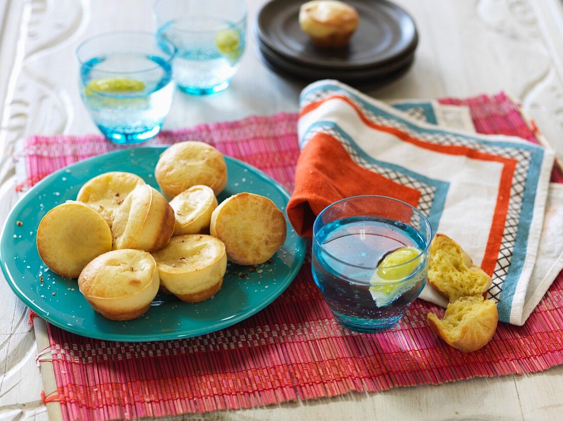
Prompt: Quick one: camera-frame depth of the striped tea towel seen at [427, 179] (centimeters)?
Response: Looks like 87.8cm.

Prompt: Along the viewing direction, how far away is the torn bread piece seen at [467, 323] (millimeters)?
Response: The camera is 711mm from the torn bread piece seen at [467, 323].

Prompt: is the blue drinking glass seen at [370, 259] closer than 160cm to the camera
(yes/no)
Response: yes

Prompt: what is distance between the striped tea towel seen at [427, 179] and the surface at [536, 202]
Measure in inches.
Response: 3.9in

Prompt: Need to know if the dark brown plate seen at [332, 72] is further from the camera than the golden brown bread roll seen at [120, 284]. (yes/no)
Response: yes

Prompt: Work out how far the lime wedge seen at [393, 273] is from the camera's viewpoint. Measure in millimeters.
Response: The camera is 679mm from the lime wedge seen at [393, 273].

